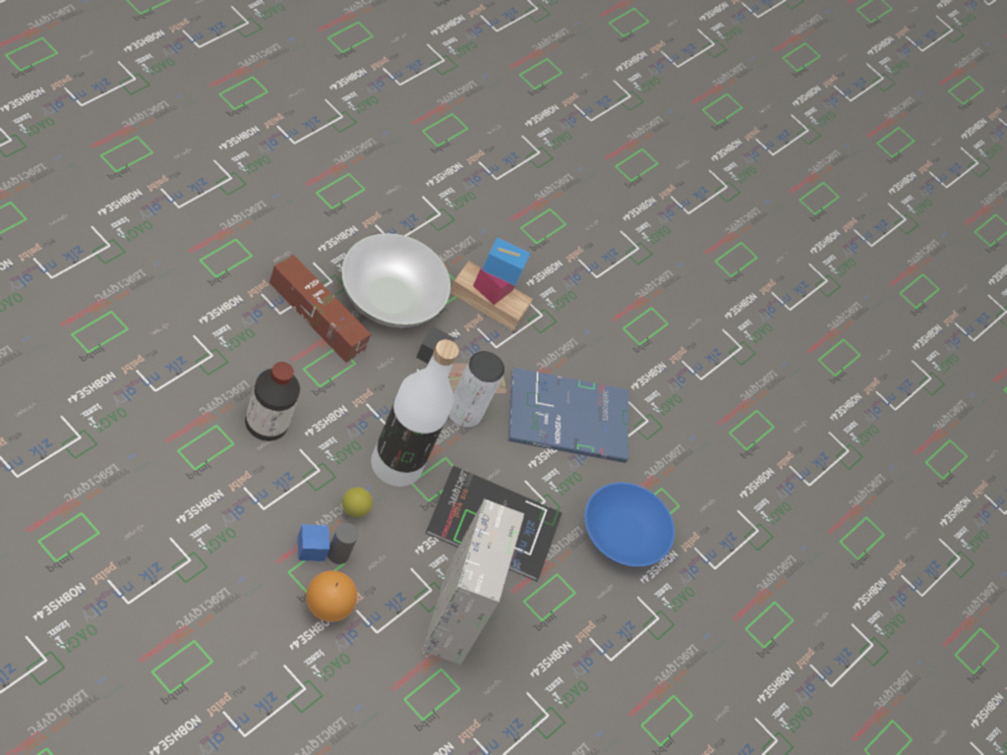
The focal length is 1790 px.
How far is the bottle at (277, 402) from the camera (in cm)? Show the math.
Real span ≈ 6.2 cm
Edges: (251, 393), (294, 408)
Span in the image = √((294 − 251)² + (408 − 393)²) = 46 px
Distance = focal length × real span ÷ span in the image = 1790 × 6.2 ÷ 46 = 241.3 cm
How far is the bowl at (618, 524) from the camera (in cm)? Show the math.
Real span ≈ 13.1 cm
Edges: (585, 524), (673, 524)
Span in the image = 673 − 585 = 88 px
Distance = focal length × real span ÷ span in the image = 1790 × 13.1 ÷ 88 = 266.5 cm
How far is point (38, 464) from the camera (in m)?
2.433
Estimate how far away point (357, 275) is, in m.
2.735
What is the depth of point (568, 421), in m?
2.696
